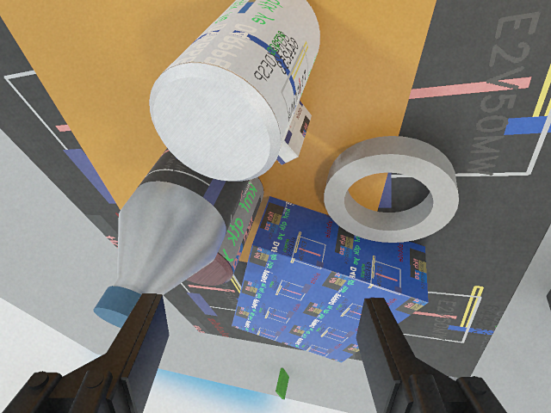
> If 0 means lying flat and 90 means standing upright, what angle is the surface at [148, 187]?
90 deg.
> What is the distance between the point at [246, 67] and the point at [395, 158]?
0.160 m.
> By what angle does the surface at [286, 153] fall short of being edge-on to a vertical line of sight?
89 deg.
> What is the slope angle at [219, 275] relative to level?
0 deg.
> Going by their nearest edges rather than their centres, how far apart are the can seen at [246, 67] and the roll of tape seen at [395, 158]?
0.077 m.
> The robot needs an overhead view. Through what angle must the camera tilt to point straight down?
50 deg.
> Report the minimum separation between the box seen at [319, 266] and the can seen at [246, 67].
0.137 m.
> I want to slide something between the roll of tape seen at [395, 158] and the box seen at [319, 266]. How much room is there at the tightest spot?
0.009 m.
